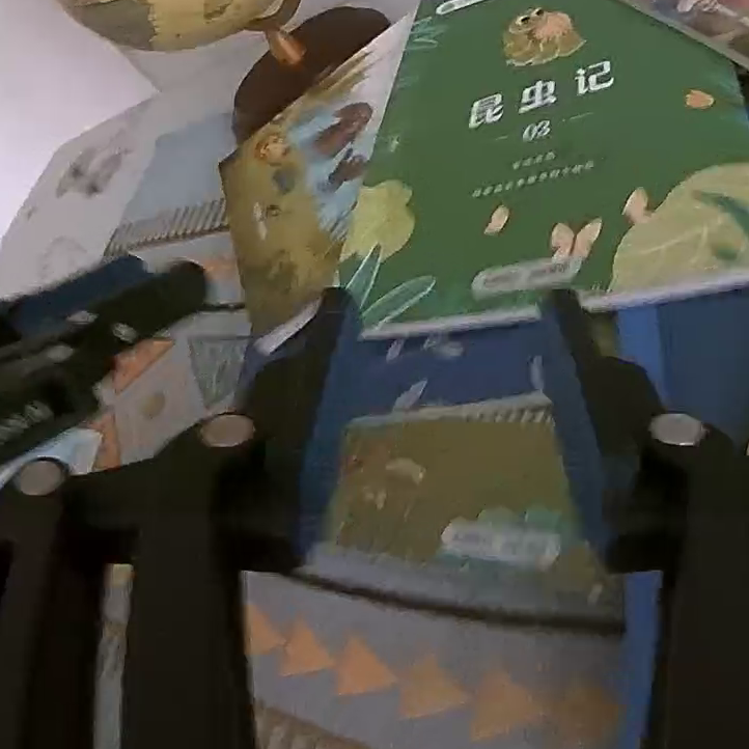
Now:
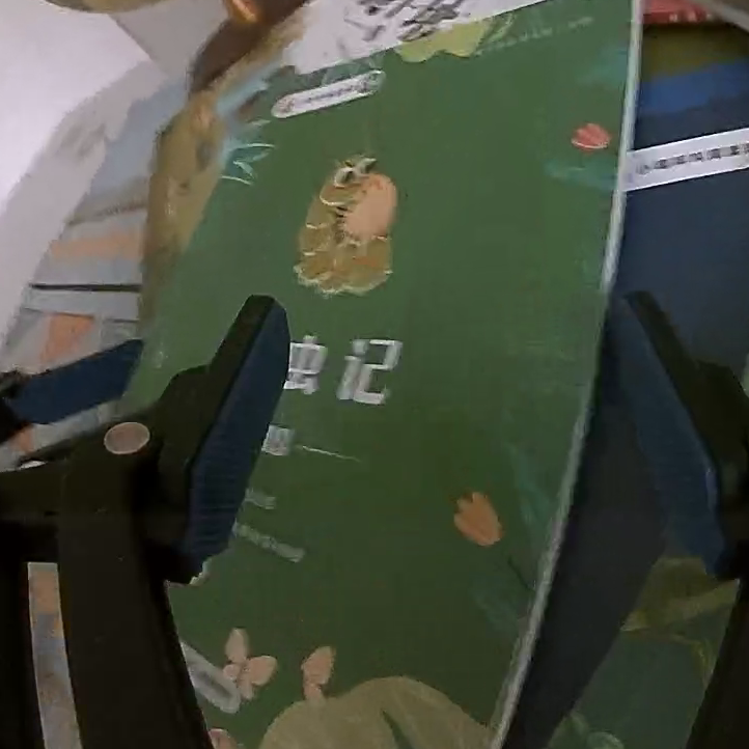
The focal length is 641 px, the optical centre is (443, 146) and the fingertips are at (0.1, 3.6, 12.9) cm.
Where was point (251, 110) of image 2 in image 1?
[330, 141]
